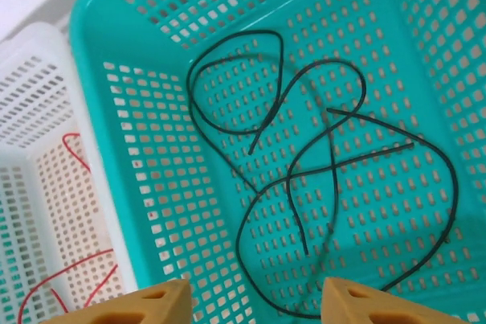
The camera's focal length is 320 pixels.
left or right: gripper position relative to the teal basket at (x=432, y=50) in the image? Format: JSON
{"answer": "left"}

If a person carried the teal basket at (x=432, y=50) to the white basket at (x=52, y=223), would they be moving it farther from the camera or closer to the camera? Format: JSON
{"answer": "farther"}

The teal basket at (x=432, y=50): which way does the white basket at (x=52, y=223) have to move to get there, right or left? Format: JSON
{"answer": "right"}

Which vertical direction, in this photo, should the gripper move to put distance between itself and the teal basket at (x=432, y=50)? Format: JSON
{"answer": "down"}

